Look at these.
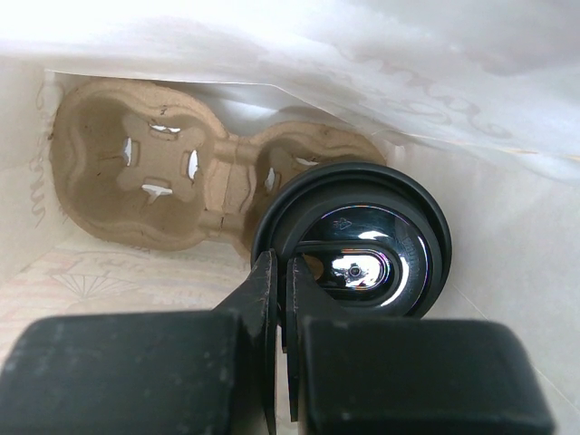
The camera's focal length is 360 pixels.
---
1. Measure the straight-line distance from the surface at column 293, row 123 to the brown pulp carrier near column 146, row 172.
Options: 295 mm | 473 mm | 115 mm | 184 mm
115 mm
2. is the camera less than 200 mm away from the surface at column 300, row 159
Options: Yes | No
No
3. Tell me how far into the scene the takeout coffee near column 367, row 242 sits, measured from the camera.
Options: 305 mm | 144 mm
144 mm
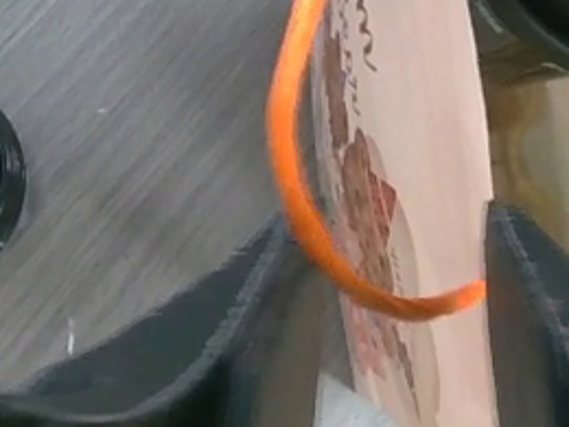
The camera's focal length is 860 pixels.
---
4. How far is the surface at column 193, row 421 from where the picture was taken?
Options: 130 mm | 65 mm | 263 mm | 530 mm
65 mm
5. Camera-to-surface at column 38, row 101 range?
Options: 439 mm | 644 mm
439 mm
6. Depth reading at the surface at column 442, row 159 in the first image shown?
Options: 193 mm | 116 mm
193 mm
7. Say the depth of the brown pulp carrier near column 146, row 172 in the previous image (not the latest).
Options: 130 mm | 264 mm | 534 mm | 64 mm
264 mm
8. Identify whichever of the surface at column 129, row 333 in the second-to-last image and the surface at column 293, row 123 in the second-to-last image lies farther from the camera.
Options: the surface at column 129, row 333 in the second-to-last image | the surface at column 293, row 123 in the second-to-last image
the surface at column 293, row 123 in the second-to-last image
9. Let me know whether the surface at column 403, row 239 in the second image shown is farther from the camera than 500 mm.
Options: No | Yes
No
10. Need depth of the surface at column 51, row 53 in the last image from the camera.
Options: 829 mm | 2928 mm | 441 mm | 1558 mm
441 mm
